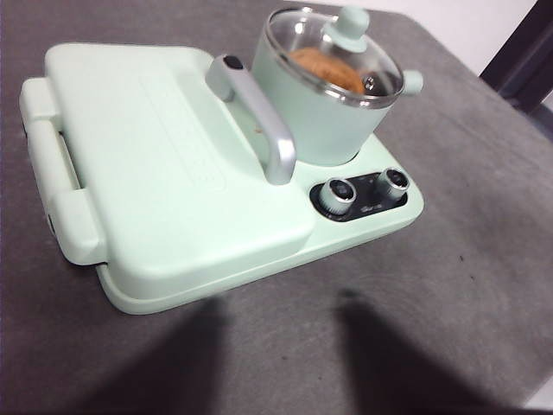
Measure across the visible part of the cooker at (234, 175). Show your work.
Physical span ~ 21.1 cm
Edges: (215, 58), (252, 280)
Span in the image = sqrt((252 - 215)**2 + (280 - 58)**2) = 225 px
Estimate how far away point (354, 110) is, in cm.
37.0
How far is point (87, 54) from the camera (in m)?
0.357
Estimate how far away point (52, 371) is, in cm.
27.2
